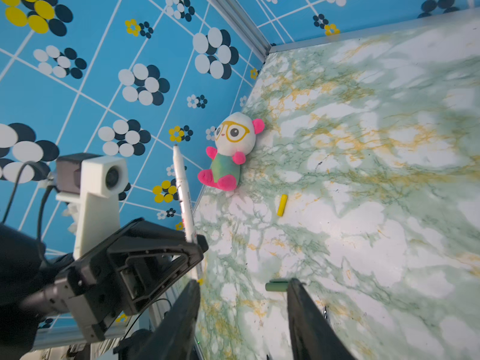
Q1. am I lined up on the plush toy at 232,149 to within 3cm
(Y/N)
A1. N

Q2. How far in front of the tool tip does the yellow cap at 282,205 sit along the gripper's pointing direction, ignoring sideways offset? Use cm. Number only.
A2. 27

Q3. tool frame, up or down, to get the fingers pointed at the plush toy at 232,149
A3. down

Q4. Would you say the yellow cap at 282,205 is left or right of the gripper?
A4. right

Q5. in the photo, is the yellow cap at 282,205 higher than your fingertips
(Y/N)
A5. Y

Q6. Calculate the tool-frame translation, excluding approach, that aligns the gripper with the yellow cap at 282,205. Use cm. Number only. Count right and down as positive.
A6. [8, 14]

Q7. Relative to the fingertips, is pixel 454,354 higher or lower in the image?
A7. lower

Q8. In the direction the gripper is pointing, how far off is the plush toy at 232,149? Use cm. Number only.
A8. 40

